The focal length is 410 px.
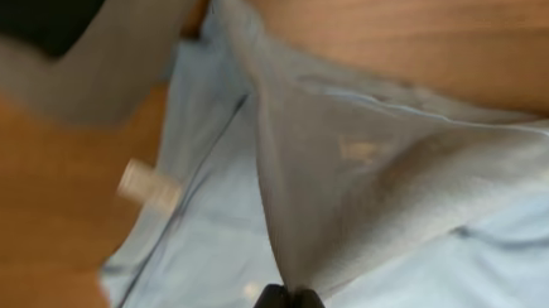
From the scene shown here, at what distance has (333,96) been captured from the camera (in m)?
0.327

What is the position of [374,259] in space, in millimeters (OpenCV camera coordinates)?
(88, 93, 356)

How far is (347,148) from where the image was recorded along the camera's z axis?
0.339 m

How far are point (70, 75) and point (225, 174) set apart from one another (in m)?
0.137

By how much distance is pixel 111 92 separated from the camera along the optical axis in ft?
0.898

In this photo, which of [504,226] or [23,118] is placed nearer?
[23,118]

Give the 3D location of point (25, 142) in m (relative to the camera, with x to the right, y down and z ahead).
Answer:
(-0.196, -0.009, 0.332)

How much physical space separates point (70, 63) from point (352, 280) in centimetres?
28.0

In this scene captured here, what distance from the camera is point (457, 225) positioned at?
352mm

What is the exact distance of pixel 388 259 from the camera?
35.9cm

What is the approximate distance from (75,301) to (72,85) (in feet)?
0.697

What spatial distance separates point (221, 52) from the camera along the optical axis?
1.033 feet

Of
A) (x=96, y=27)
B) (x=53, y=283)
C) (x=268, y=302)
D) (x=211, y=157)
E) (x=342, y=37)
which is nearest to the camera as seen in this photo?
(x=268, y=302)

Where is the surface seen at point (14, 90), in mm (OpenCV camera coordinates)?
(-158, -39, 256)

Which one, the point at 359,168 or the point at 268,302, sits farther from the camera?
the point at 359,168

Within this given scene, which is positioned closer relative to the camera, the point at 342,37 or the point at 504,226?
the point at 342,37

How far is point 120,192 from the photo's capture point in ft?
1.131

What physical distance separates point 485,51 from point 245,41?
0.623 ft

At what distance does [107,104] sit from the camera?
0.916 ft

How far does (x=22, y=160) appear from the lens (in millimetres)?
336

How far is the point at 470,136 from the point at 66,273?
1.201 feet

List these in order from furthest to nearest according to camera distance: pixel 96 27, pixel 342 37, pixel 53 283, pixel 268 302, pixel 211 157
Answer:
1. pixel 53 283
2. pixel 211 157
3. pixel 342 37
4. pixel 96 27
5. pixel 268 302

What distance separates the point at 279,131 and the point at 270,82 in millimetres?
40
